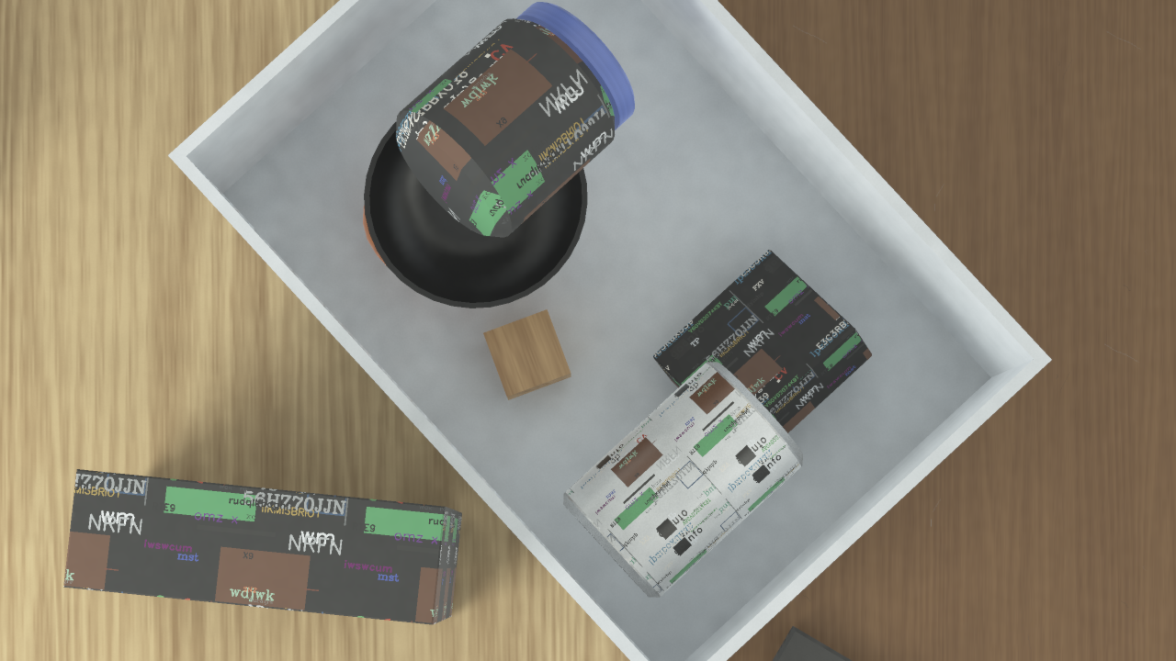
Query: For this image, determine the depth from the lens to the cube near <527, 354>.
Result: 1.74 m
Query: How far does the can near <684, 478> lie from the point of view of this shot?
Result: 1.63 m
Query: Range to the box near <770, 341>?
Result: 1.73 m
